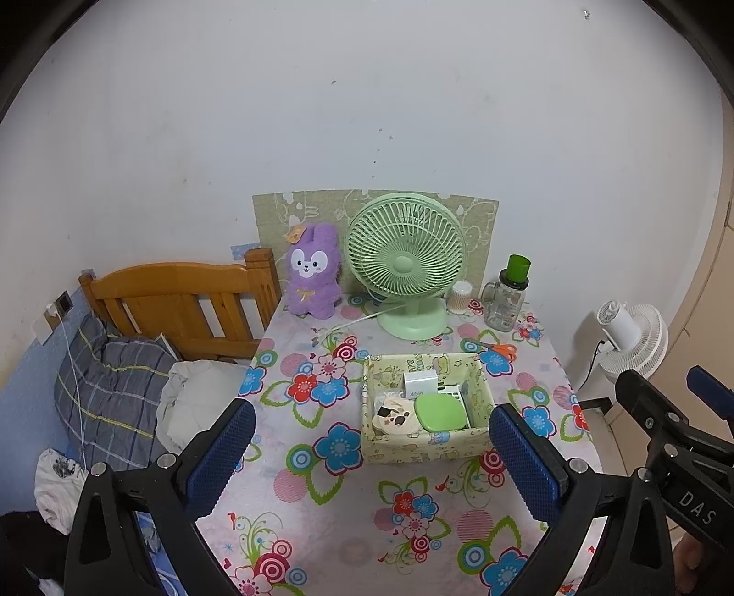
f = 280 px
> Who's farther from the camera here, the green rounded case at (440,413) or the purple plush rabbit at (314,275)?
the purple plush rabbit
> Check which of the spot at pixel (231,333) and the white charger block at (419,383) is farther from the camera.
the spot at pixel (231,333)
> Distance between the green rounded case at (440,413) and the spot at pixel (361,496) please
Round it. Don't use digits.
seven inches
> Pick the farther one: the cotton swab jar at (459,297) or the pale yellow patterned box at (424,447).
the cotton swab jar
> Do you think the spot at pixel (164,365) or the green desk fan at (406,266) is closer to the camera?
the green desk fan at (406,266)
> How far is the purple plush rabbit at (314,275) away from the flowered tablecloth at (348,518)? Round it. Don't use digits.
twenty inches
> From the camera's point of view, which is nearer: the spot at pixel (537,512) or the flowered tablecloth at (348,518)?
the spot at pixel (537,512)
